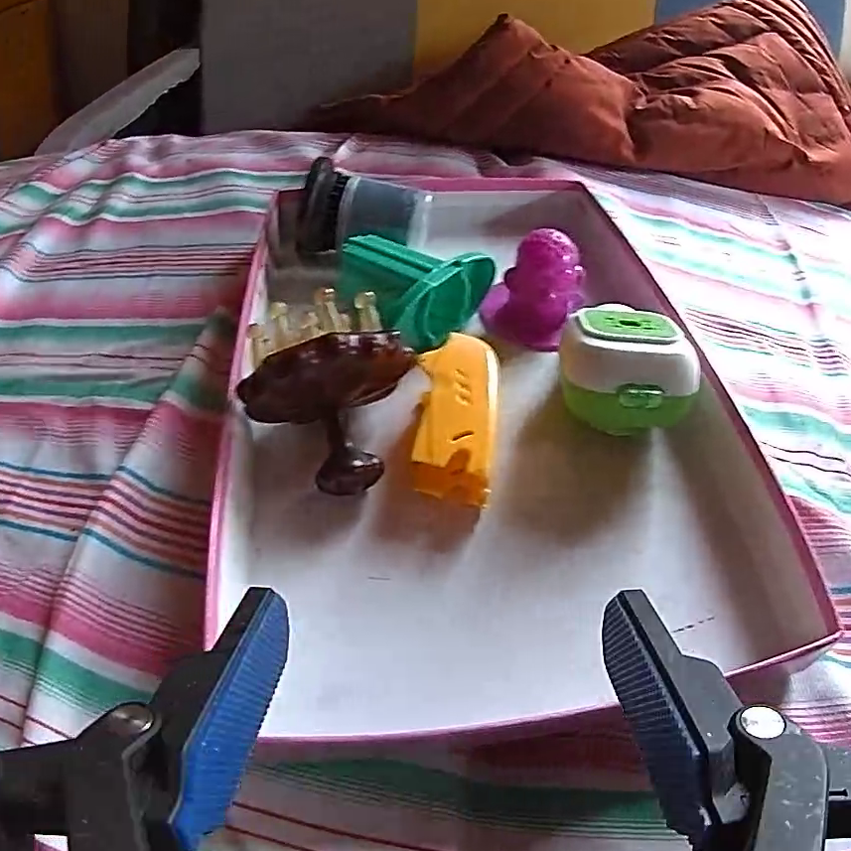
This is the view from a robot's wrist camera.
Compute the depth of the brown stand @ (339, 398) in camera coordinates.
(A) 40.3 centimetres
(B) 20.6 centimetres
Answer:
(B)
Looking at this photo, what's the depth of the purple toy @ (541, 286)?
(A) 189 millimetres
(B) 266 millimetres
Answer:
(B)
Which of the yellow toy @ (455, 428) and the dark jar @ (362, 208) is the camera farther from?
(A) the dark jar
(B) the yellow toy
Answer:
(A)
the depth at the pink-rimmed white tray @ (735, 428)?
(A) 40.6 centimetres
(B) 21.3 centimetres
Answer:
(B)
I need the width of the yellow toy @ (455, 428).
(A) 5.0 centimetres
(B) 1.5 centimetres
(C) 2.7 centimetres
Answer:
(C)
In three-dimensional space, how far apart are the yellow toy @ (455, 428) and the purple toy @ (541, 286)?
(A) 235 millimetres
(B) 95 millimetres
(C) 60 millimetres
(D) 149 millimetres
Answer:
(B)
